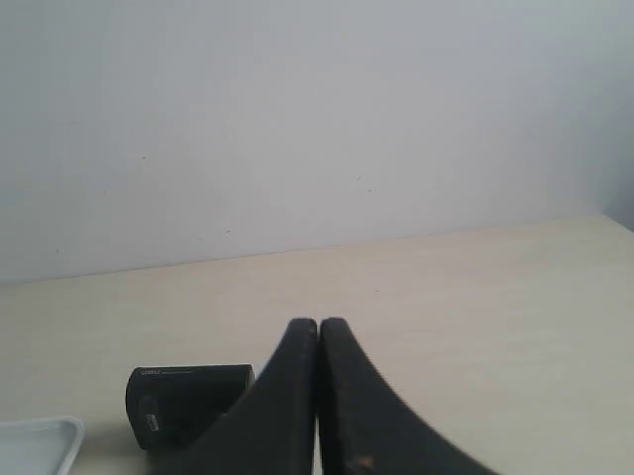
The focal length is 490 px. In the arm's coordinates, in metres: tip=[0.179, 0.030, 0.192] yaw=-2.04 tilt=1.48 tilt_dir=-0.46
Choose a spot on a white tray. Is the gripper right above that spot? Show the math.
White tray: at (38, 445)
Spot straight below the gripper: below the picture
Error right in the picture: about -0.258 m
Error up in the picture: about 0.193 m
Picture right, in the arm's axes = (cos(yaw), sin(yaw)) = (cos(-2.04), sin(-2.04)) = (-0.452, -0.892)
Picture up, in the arm's axes = (-sin(yaw), cos(yaw)) = (0.892, -0.452)
Move = error right * picture right + error up * picture up = -0.258 * (-0.452, -0.892) + 0.193 * (0.892, -0.452) = (0.289, 0.143) m
Goal = tip + move = (0.179, 0.030) + (0.289, 0.143) = (0.468, 0.173) m
Distance to move = sqrt(0.289^2 + 0.143^2) = 0.322 m
Lined up (within 0.02 m)? 0.322 >= 0.02, so no
